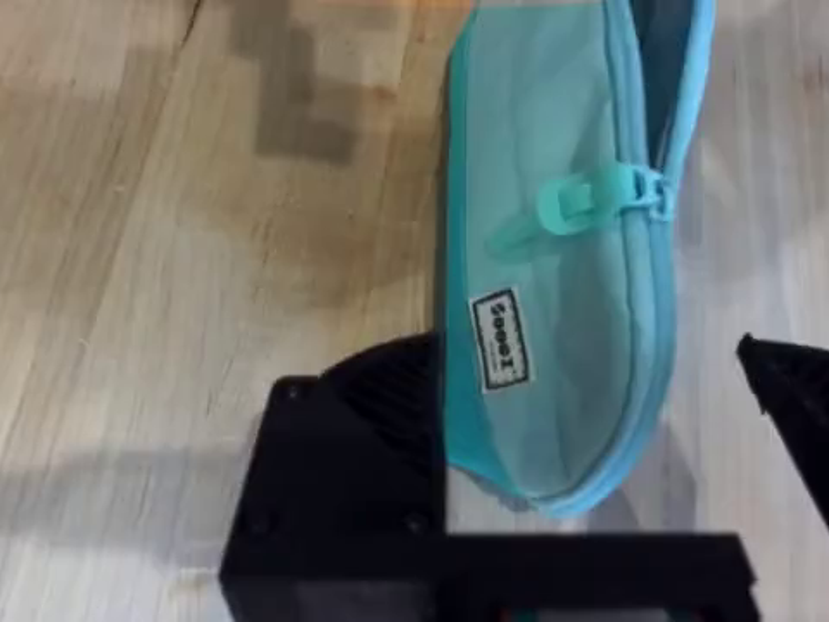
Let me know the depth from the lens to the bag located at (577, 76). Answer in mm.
199
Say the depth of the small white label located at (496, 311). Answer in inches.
8.4
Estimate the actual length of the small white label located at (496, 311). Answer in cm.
3.2
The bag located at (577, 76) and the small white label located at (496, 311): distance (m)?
0.079
